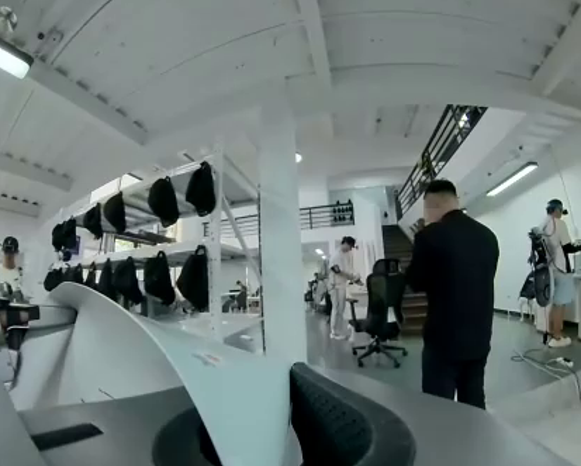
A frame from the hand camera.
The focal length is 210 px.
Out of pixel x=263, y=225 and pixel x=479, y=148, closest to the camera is pixel x=263, y=225.
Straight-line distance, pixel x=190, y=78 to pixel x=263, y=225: 1.41 meters.
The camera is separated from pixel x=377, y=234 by 3.04 meters.
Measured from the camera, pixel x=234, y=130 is 1.84 meters away.
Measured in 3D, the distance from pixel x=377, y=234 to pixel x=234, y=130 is 2.36 meters.
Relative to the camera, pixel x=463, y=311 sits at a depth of 0.78 meters.
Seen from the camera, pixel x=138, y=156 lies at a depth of 2.04 meters.
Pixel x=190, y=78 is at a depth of 1.51 meters.
